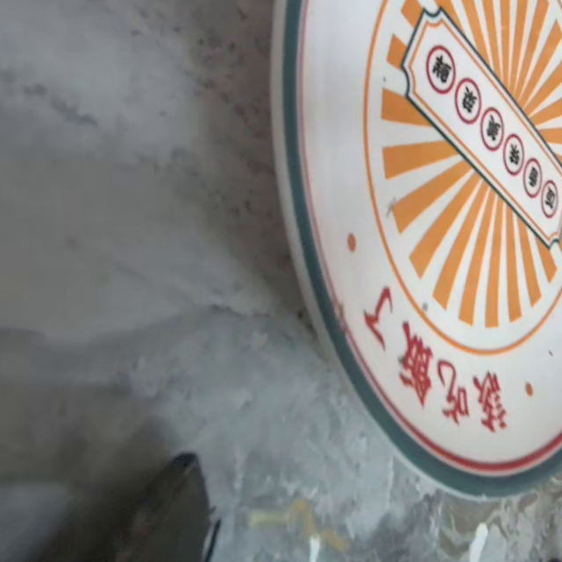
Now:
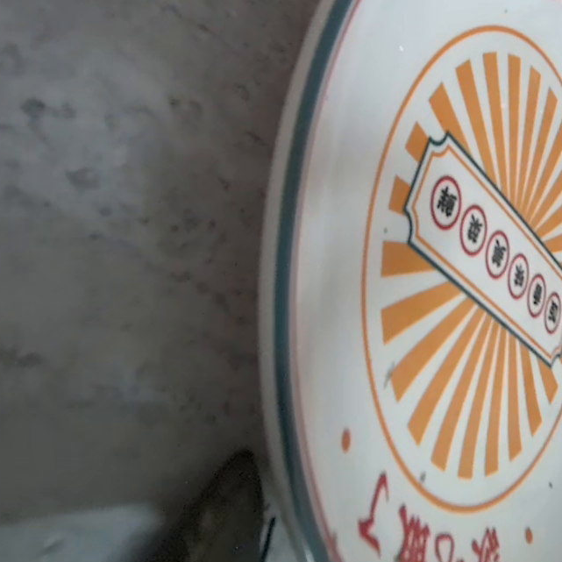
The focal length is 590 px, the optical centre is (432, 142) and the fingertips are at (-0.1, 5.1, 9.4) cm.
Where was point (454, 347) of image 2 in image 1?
[452, 202]
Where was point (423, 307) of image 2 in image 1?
[422, 157]
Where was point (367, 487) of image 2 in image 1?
[372, 291]
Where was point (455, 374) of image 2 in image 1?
[454, 227]
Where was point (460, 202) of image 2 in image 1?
[455, 72]
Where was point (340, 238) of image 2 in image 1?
[341, 70]
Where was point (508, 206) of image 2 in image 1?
[502, 88]
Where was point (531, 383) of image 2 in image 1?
[530, 258]
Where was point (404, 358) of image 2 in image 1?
[405, 197]
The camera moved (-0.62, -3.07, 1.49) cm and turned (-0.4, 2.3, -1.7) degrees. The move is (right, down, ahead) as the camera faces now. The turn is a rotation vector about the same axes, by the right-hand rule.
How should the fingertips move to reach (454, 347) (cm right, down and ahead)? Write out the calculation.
In image 1: (452, 202)
Lens distortion: small
With the camera's turn undone = (452, 202) rotated by (0.4, -2.3, 1.7) degrees = (427, 198)
Parallax in y = 198 − 347 = -149 px
Pixels from centre = 198 − 142 = 56 px
Depth = (focal length × move down − pixels from centre × move ahead) ÷ parallax = (590 × (-3.07) − 56 × 1.49) ÷ (-149) = (-1811.3 − 83.44) ÷ (-149) = -1894.74 ÷ (-149) = 12.7 cm
Right of the camera ≈ 0.5 cm
Down from the camera ≈ 4.1 cm
Offset = (right, down, depth) − fingertips = (0.5, 4.1, 12.7) − (-0.1, 5.1, 9.4) = (0.6, -1.0, 3.3) cm
Between the fingers? no
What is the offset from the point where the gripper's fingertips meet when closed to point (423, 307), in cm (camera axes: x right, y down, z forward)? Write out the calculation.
In image 1: (422, 157)
Lens distortion: small
With the camera's turn undone = (422, 157) rotated by (0.4, -2.3, 1.7) degrees = (398, 152)
Parallax in y = 152 − 307 = -155 px
Pixels from centre = 152 − 142 = 10 px
Depth = (focal length × move down − pixels from centre × move ahead) ÷ parallax = (590 × (-3.07) − 10 × 1.49) ÷ (-155) = (-1811.3 − 14.9) ÷ (-155) = -1826.2 ÷ (-155) = 11.8 cm
Right of the camera ≈ -0.2 cm
Down from the camera ≈ 3.0 cm
Offset = (right, down, depth) − fingertips = (-0.2, 3.0, 11.8) − (-0.1, 5.1, 9.4) = (-0.1, -2.1, 2.4) cm
Between the fingers? no
